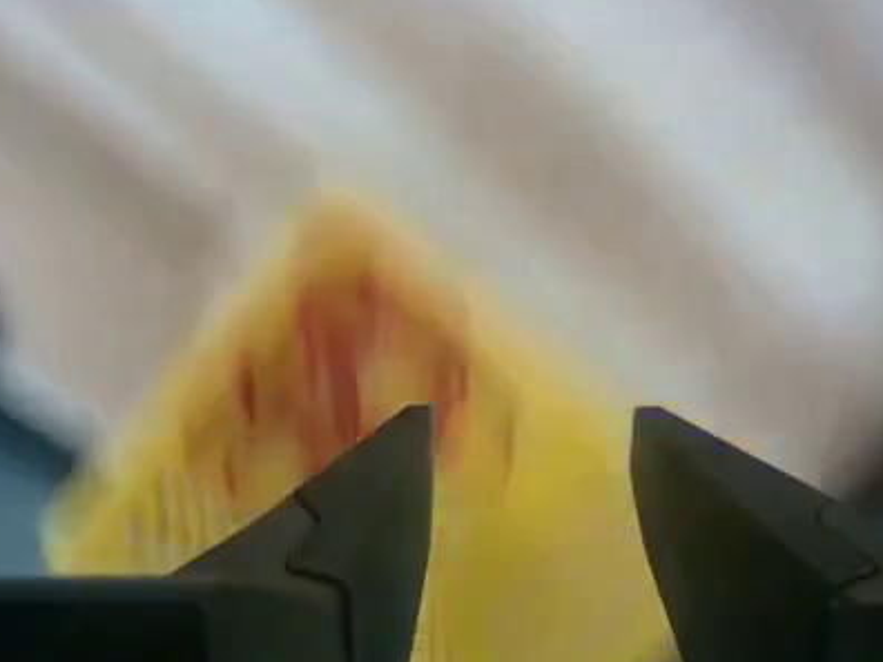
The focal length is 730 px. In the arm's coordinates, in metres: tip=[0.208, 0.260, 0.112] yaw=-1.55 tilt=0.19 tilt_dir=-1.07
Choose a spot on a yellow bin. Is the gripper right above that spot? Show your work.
Yellow bin: at (520, 516)
Going straight down, the gripper lands at: (437, 260)
Offset right in the image ≈ 0.027 m
Offset up in the image ≈ -0.091 m
Image right, in the arm's axes = (cos(yaw), sin(yaw)) = (cos(-1.55), sin(-1.55)) = (0.021, -1.000)
Image up, in the arm's axes = (-sin(yaw), cos(yaw)) = (1.000, 0.021)
Move = offset right × image right + offset up × image up = 0.027 × (0.021, -1.000) + (-0.091) × (1.000, 0.021) = (-0.090, -0.029) m
New position = tip + move = (0.208, 0.260) + (-0.090, -0.029) = (0.118, 0.231) m
Distance to move = √((-0.090)² + (-0.029)²) = 0.095 m
Lined up (within 0.02 m)? 0.095 ≥ 0.02, so no
